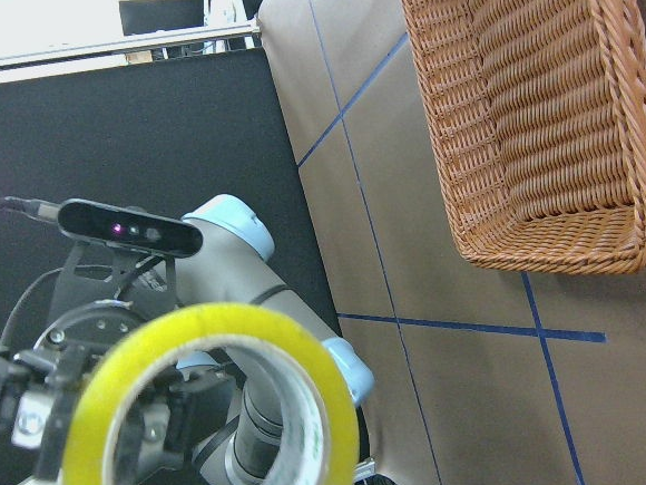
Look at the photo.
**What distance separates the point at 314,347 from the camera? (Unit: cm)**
The depth is 25.9cm.

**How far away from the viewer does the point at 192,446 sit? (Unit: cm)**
Around 26.7cm.

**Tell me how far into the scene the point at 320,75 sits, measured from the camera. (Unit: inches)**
The camera is 40.6in from the point at 320,75.

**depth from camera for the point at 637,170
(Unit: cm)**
Somewhere near 33.5cm.

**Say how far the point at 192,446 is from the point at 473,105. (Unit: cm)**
Straight line: 43.6cm.

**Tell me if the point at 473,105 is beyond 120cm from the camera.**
No

